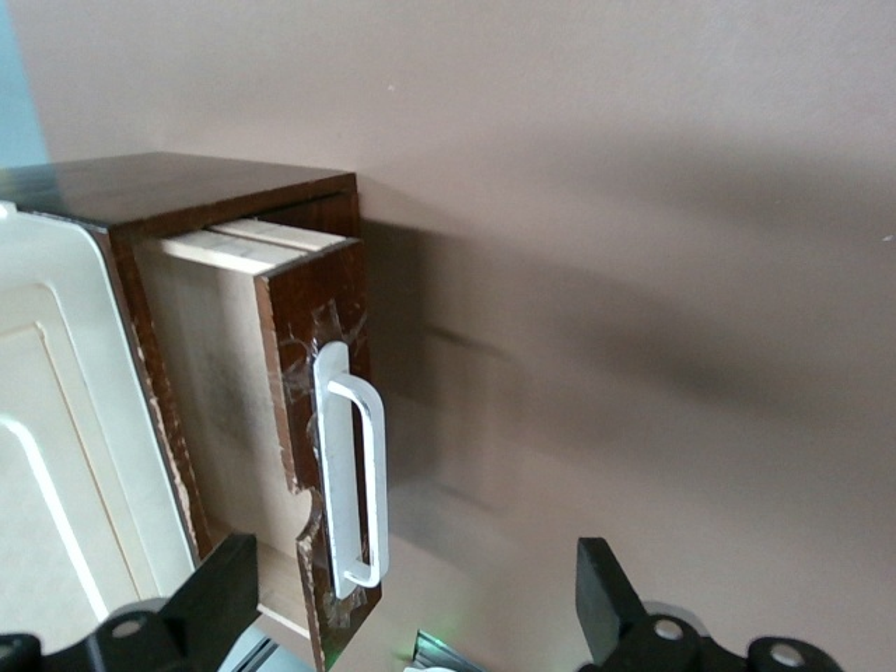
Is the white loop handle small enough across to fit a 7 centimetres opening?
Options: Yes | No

Yes

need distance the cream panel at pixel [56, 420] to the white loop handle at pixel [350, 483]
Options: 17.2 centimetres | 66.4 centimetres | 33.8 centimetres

17.2 centimetres

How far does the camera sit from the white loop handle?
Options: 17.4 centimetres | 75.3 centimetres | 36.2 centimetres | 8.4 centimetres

36.2 centimetres

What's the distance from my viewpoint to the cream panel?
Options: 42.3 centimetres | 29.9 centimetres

29.9 centimetres

